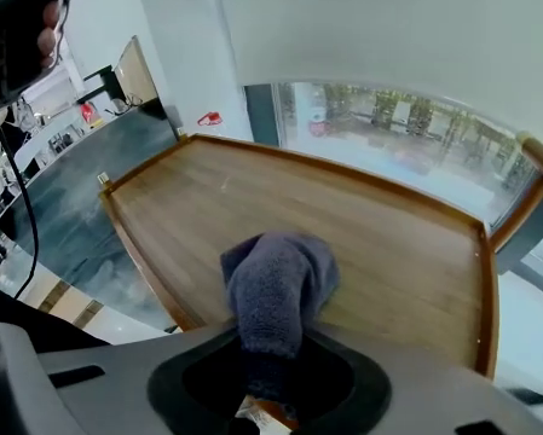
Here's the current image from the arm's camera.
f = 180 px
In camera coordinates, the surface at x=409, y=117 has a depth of 547 millimeters.
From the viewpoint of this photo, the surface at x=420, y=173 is 627 millimeters away.
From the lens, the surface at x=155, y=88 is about 434 millimeters away.
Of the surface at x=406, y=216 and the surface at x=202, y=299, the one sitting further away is the surface at x=406, y=216.
